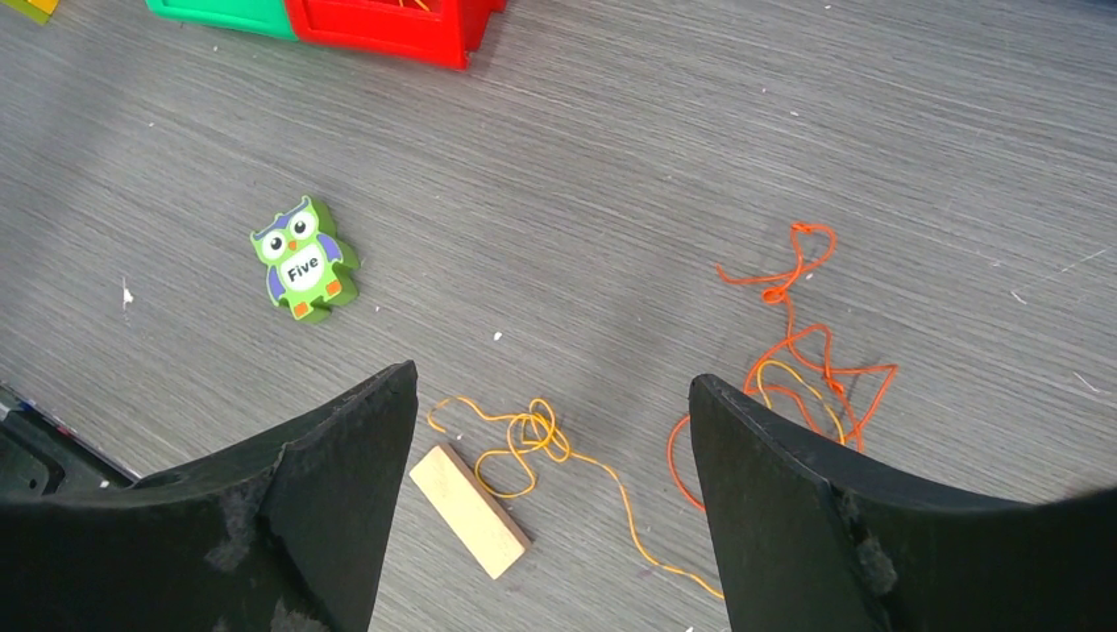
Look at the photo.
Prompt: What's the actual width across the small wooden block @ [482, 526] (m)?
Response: 0.027

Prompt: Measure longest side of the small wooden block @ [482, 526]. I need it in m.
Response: 0.073

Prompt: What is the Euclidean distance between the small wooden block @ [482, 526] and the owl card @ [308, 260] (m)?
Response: 0.189

